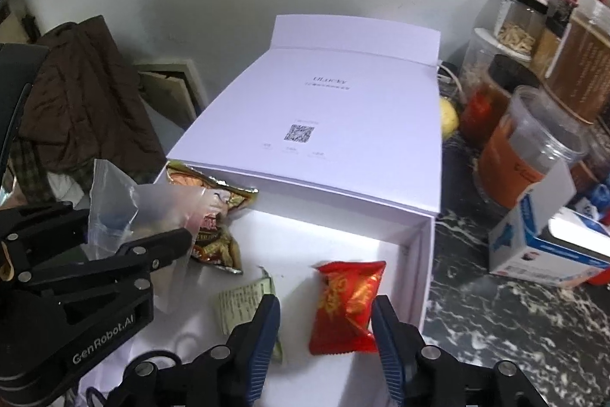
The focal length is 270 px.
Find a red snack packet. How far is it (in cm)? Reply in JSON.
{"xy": [343, 311], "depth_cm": 16.7}
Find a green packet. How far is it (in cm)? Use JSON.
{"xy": [236, 305], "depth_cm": 17.7}
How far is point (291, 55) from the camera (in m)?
0.274
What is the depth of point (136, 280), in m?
0.084
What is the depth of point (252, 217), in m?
0.229
